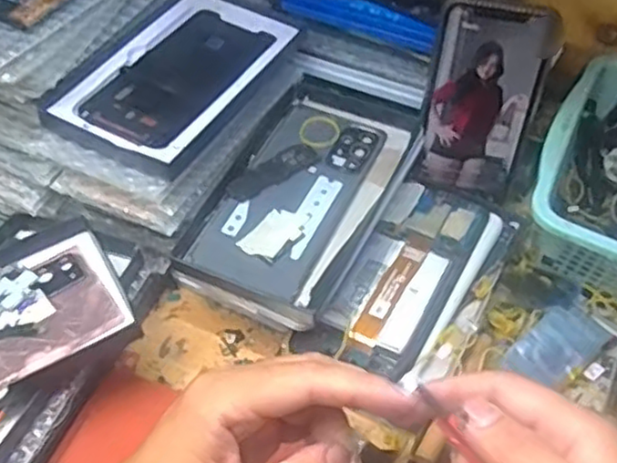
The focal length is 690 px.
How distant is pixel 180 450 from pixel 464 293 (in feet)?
0.76

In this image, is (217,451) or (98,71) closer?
(217,451)

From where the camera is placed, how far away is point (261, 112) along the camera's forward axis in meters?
0.48

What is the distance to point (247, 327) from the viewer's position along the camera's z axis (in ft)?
1.50

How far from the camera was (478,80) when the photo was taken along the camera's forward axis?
473mm

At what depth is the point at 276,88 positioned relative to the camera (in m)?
0.50

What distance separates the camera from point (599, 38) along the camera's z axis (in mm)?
524

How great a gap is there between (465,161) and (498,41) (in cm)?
8.8

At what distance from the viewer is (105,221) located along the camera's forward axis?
0.46 meters

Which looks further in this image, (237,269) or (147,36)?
(147,36)

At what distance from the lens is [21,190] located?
1.471ft

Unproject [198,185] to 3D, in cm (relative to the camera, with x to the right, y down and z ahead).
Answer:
(-6.9, -2.8, 43.8)

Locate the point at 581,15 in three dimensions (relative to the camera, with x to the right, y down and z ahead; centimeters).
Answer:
(20.0, -15.8, 52.0)

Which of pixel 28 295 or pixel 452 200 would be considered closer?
pixel 28 295

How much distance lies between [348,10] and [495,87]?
0.382 ft

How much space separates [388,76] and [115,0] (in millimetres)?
196

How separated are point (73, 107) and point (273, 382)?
0.24 meters

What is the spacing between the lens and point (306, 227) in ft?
1.43

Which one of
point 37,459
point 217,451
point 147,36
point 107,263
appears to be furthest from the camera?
point 147,36

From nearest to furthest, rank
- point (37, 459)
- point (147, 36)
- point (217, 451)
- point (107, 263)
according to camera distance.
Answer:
point (217, 451)
point (37, 459)
point (107, 263)
point (147, 36)

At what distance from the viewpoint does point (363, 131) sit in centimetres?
48.7

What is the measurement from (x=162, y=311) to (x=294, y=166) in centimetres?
13.2

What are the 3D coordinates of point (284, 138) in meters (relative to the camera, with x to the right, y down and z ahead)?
(-0.016, -0.063, 0.480)
